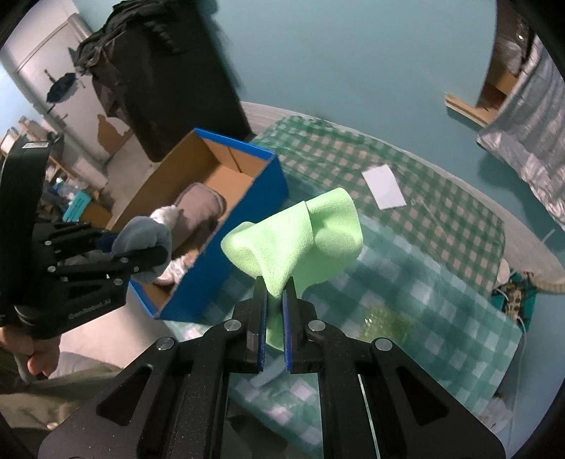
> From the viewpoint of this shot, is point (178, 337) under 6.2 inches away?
No.
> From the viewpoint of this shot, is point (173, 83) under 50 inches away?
Yes.
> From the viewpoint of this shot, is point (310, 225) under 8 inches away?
Yes.
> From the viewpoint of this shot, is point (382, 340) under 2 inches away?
No.
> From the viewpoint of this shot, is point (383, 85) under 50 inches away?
Yes.
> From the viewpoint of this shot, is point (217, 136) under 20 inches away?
Yes.
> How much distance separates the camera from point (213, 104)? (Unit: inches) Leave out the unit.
37.8
